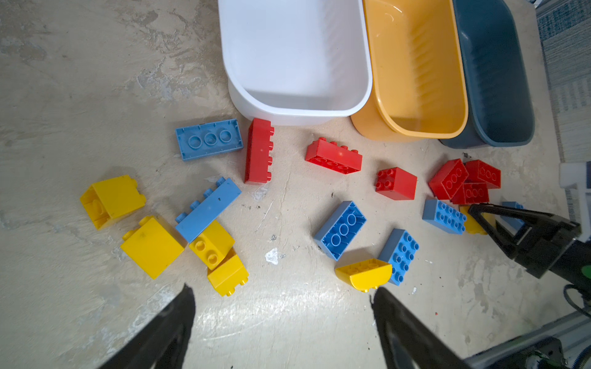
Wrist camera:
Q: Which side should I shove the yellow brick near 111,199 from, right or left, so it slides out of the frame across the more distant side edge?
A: Left.
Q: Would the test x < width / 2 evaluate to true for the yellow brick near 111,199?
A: Yes.
